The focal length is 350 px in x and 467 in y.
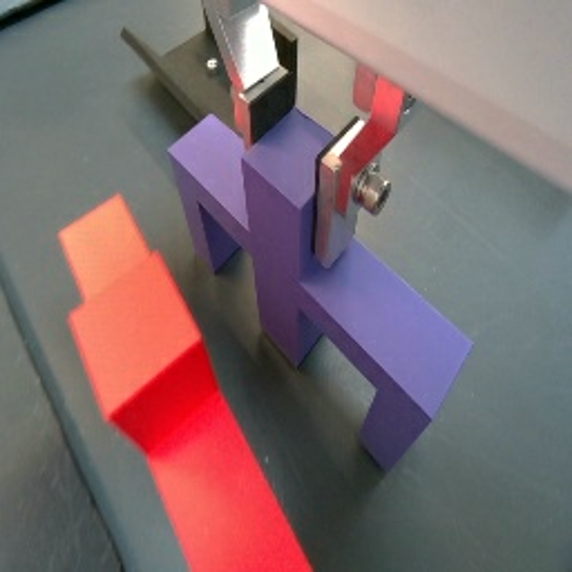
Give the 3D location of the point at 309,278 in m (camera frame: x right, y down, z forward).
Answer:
(0.013, -0.002, 0.152)

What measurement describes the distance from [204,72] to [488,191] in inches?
9.68

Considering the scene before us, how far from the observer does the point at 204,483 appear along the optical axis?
11.5cm

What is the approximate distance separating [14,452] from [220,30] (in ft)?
0.575

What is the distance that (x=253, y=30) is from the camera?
0.418ft

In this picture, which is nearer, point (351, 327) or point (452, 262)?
point (351, 327)

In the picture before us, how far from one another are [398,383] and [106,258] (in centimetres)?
12.9

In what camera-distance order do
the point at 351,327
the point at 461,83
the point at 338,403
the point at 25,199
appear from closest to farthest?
the point at 461,83 < the point at 351,327 < the point at 338,403 < the point at 25,199

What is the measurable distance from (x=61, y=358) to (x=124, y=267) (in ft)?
0.306

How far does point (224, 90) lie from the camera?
11.80 inches

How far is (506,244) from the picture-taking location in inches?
9.42

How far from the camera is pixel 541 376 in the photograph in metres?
0.201

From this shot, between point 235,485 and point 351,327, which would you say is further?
point 351,327

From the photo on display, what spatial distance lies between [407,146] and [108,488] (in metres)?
0.271

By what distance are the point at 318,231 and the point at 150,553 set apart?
0.140 meters

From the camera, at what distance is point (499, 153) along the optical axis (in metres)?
0.275

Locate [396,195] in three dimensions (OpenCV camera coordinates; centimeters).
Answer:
(8.7, -5.0, 25.8)

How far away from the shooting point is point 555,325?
0.703 feet

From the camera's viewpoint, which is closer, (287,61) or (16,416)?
(16,416)

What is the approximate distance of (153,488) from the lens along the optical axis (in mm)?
179

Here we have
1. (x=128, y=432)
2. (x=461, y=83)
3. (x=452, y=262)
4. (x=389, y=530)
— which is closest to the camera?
(x=461, y=83)

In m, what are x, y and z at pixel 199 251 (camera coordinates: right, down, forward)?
(-0.053, -0.017, 0.233)

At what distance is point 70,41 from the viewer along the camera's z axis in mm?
342
